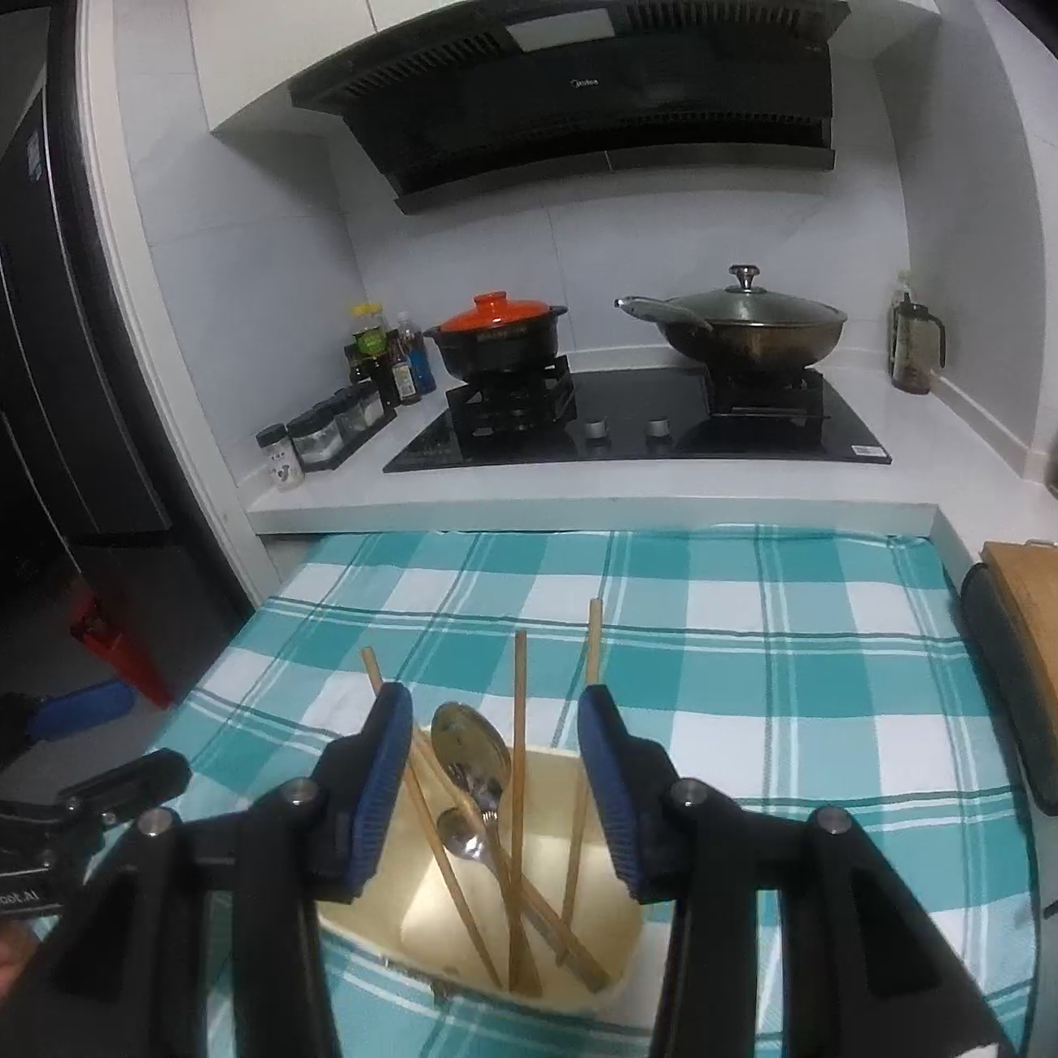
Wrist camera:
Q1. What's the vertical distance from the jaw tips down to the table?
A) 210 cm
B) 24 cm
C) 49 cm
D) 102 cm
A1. B

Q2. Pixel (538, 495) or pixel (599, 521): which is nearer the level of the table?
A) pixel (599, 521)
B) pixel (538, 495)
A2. A

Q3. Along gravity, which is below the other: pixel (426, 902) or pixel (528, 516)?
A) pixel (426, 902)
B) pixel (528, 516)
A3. A

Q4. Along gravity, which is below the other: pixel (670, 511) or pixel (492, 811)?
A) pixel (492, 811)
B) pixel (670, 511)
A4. B

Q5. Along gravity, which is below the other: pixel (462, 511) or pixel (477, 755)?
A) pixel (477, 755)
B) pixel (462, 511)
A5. B

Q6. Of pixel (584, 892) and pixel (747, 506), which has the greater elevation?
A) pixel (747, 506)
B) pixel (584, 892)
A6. A

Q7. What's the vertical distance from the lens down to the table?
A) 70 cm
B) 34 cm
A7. B

